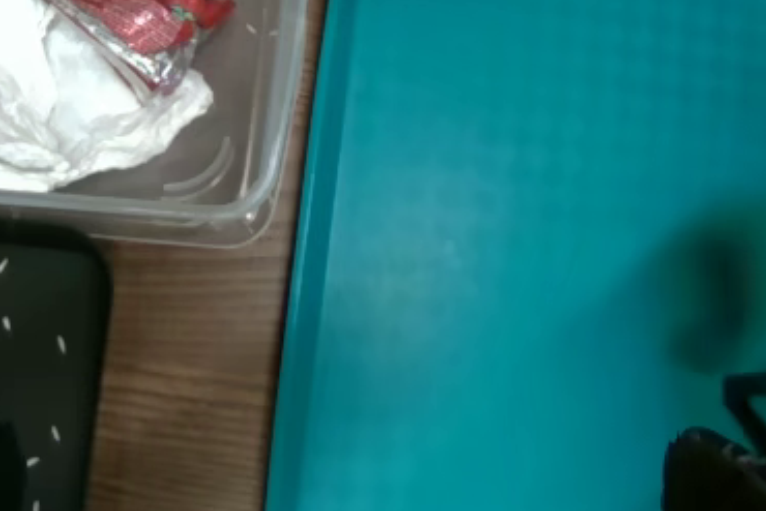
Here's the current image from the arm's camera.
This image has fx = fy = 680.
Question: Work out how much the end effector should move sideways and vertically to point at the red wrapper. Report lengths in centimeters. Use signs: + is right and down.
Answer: (-8.5, -2.8)

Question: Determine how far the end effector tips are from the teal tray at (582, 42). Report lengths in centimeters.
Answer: 31.3

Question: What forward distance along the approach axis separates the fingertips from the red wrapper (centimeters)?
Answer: 22.5

